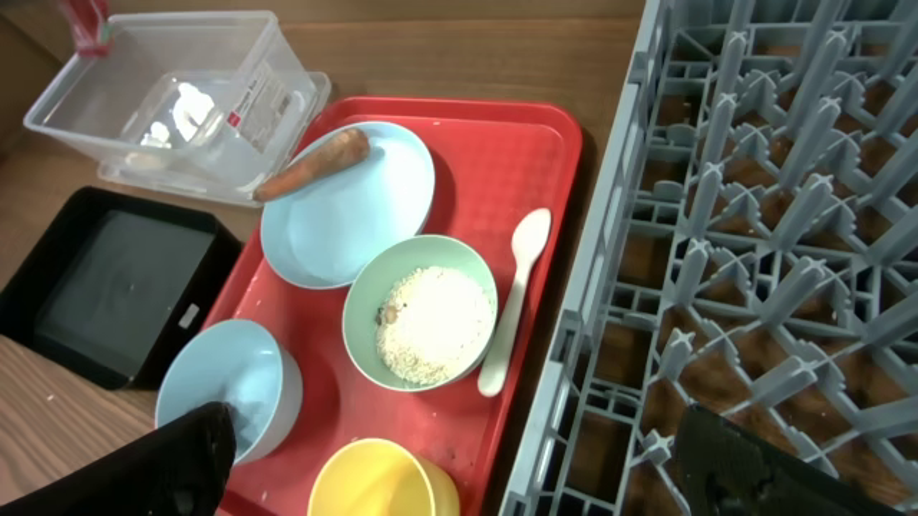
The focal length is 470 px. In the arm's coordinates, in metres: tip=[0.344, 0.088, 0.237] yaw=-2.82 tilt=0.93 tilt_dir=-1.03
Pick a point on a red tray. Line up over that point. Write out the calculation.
Red tray: at (505, 145)
Spot straight below the gripper: (541, 466)
Error right in the picture ≈ -0.023 m
Error up in the picture ≈ 0.276 m
Picture right, in the arm's axes = (cos(yaw), sin(yaw)) = (cos(-2.82), sin(-2.82)) = (-0.949, -0.316)
Picture up, in the arm's axes = (-sin(yaw), cos(yaw)) = (0.316, -0.949)
Move = error right × picture right + error up × picture up = -0.023 × (-0.949, -0.316) + 0.276 × (0.316, -0.949) = (0.109, -0.255) m
New position = tip + move = (0.344, 0.088) + (0.109, -0.255) = (0.453, -0.167) m
Length of the move = √(0.109² + (-0.255)²) = 0.277 m
Already lined up (within 0.02 m)? 0.277 ≥ 0.02, so no
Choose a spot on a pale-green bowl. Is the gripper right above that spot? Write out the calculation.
Pale-green bowl: at (422, 251)
Spot straight below the gripper: (541, 466)
Error right in the picture ≈ -0.091 m
Error up in the picture ≈ 0.161 m
Picture right, in the arm's axes = (cos(yaw), sin(yaw)) = (cos(-2.82), sin(-2.82)) = (-0.949, -0.316)
Picture up, in the arm's axes = (-sin(yaw), cos(yaw)) = (0.316, -0.949)
Move = error right × picture right + error up × picture up = -0.091 × (-0.949, -0.316) + 0.161 × (0.316, -0.949) = (0.137, -0.124) m
New position = tip + move = (0.344, 0.088) + (0.137, -0.124) = (0.481, -0.036) m
Length of the move = √(0.137² + (-0.124)²) = 0.185 m
Lined up (within 0.02 m)? 0.185 ≥ 0.02, so no
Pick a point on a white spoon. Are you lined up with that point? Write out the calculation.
White spoon: at (531, 235)
Spot straight below the gripper: (541, 466)
Error right in the picture ≈ -0.005 m
Error up in the picture ≈ 0.174 m
Picture right, in the arm's axes = (cos(yaw), sin(yaw)) = (cos(-2.82), sin(-2.82)) = (-0.949, -0.316)
Picture up, in the arm's axes = (-sin(yaw), cos(yaw)) = (0.316, -0.949)
Move = error right × picture right + error up × picture up = -0.005 × (-0.949, -0.316) + 0.174 × (0.316, -0.949) = (0.060, -0.164) m
New position = tip + move = (0.344, 0.088) + (0.060, -0.164) = (0.404, -0.076) m
Length of the move = √(0.060² + (-0.164)²) = 0.175 m
Lined up (within 0.02 m)? 0.175 ≥ 0.02, so no
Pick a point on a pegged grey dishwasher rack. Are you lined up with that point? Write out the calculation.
Pegged grey dishwasher rack: at (789, 119)
Spot straight below the gripper: (541, 466)
Error right in the picture ≈ 0.188 m
Error up in the picture ≈ 0.229 m
Picture right, in the arm's axes = (cos(yaw), sin(yaw)) = (cos(-2.82), sin(-2.82)) = (-0.949, -0.316)
Picture up, in the arm's axes = (-sin(yaw), cos(yaw)) = (0.316, -0.949)
Move = error right × picture right + error up × picture up = 0.188 × (-0.949, -0.316) + 0.229 × (0.316, -0.949) = (-0.106, -0.277) m
New position = tip + move = (0.344, 0.088) + (-0.106, -0.277) = (0.238, -0.189) m
Length of the move = √((-0.106)² + (-0.277)²) = 0.297 m
Lined up (within 0.02 m)? 0.297 ≥ 0.02, so no
